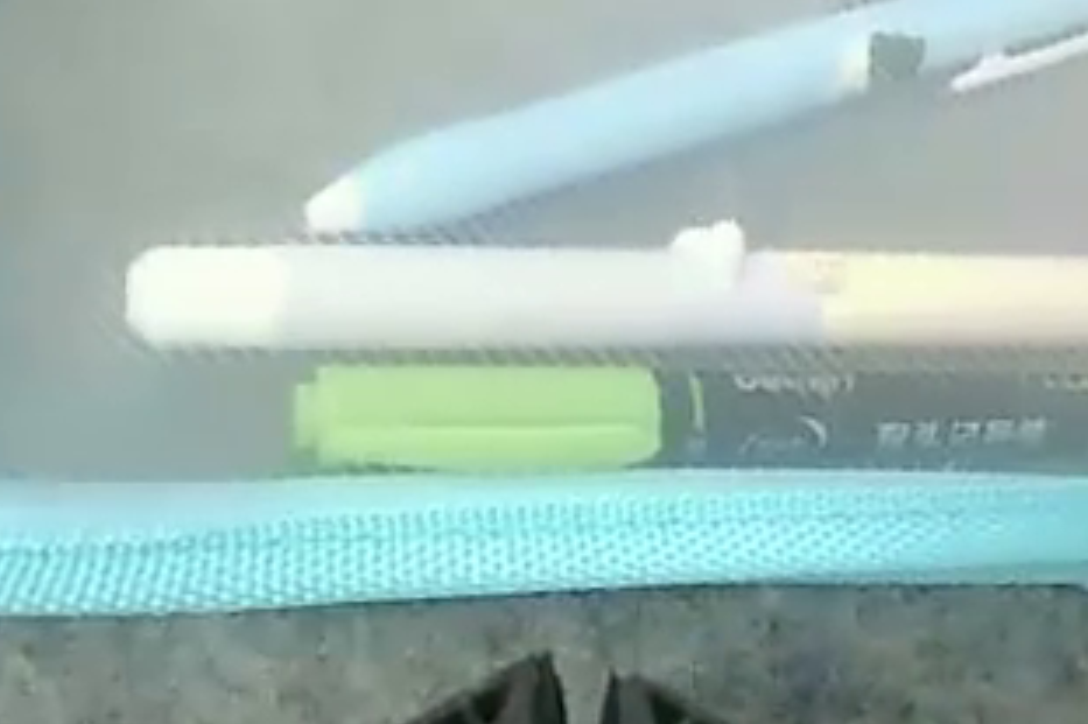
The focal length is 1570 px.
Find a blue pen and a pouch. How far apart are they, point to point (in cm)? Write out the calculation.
Blue pen: at (781, 78), depth ~ 20.9 cm
Pouch: at (428, 43), depth ~ 20.1 cm
Offset in the image plane ~ 4.5 cm
Depth offset = 20.9 - 20.1 = 0.8 cm
Straight-line distance = sqrt(offset in the image plane**2 + depth offset**2) = sqrt(4.5**2 + 0.8**2) = 4.6 cm
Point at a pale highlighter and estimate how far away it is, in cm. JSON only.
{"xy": [676, 288], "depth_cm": 19.2}
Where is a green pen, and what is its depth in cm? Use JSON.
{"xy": [781, 414], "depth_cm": 19.2}
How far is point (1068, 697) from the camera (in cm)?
20.3
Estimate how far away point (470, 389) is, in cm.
18.2
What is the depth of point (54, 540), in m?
0.167
